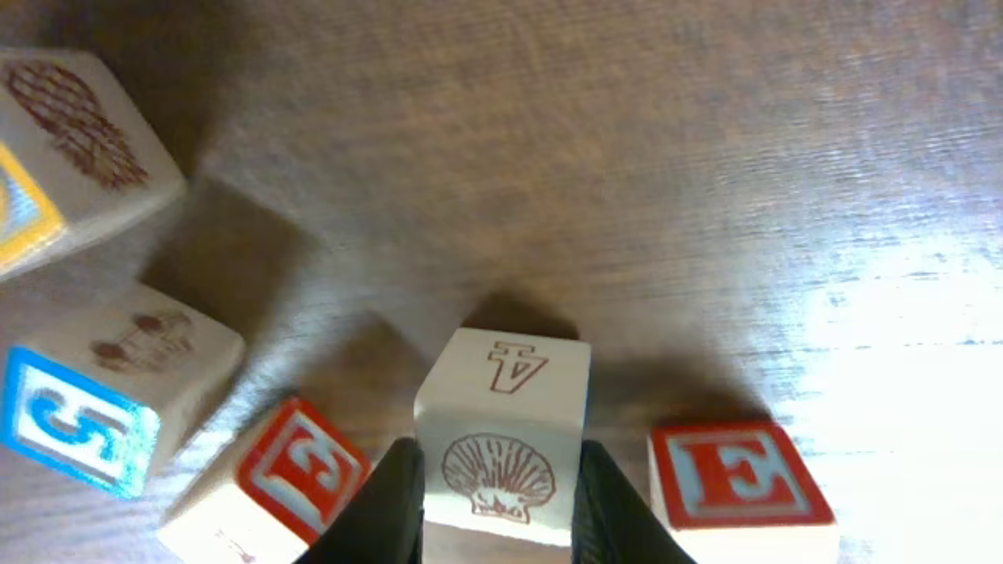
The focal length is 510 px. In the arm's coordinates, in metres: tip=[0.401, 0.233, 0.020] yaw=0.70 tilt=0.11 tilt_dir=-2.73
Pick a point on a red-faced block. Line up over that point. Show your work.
Red-faced block: pixel (740, 506)
Where the gripper would land: (495, 466)
Error right in the image ≈ 0.046 m
Error up in the image ≈ -0.010 m
Image right, in the arm's axes = (cos(yaw), sin(yaw)) = (cos(0.70), sin(0.70)) = (0.765, 0.644)
Image up, in the arm's axes = (-sin(yaw), cos(yaw)) = (-0.644, 0.765)
Move = error right · image right + error up · image up = 0.046 · (0.765, 0.644) + (-0.010) · (-0.644, 0.765) = (0.042, 0.022) m
Goal = tip + move = (0.401, 0.233) + (0.042, 0.022) = (0.443, 0.255) m
Distance to move = √(0.042² + 0.022²) = 0.047 m
Already lined up (within 0.02 m)? 0.047 ≥ 0.02, so no
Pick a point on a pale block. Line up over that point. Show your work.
Pale block: pixel (499, 404)
Where the gripper would land: (495, 466)
Error right in the image ≈ 0.000 m
Error up in the image ≈ 0.013 m
Image right, in the arm's axes = (cos(yaw), sin(yaw)) = (cos(0.70), sin(0.70)) = (0.765, 0.644)
Image up, in the arm's axes = (-sin(yaw), cos(yaw)) = (-0.644, 0.765)
Move = error right · image right + error up · image up = 0.000 · (0.765, 0.644) + 0.013 · (-0.644, 0.765) = (-0.008, 0.010) m
Goal = tip + move = (0.401, 0.233) + (-0.008, 0.010) = (0.393, 0.243) m
Distance to move = √((-0.008)² + 0.010²) = 0.013 m
Already lined up (within 0.02 m)? 0.013 < 0.02, so yes
